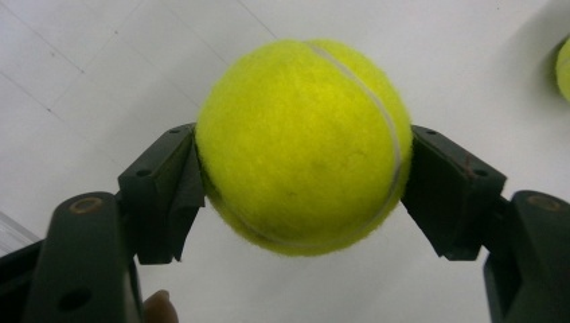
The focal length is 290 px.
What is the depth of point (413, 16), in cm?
17.6
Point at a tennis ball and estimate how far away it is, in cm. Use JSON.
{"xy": [303, 131], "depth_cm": 7.5}
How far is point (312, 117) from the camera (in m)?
0.075
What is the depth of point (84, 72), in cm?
16.6
